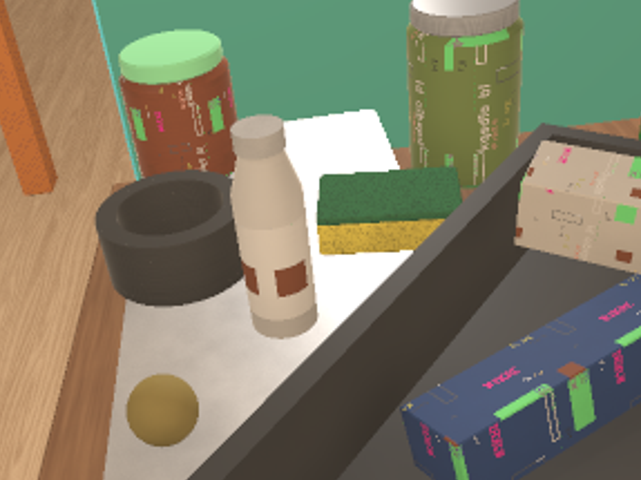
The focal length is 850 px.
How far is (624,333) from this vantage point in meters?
0.42

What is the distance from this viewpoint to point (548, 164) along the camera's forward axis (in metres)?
0.46

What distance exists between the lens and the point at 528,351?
43.2 centimetres

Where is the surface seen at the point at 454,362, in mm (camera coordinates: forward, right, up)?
(494, 78, -71)

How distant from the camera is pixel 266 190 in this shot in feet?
1.57

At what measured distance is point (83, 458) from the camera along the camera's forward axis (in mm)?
460

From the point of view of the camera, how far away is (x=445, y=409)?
404mm

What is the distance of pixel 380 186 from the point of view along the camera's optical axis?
61.8 centimetres

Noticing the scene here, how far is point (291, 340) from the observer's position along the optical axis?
0.53m

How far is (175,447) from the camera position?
46.0 centimetres
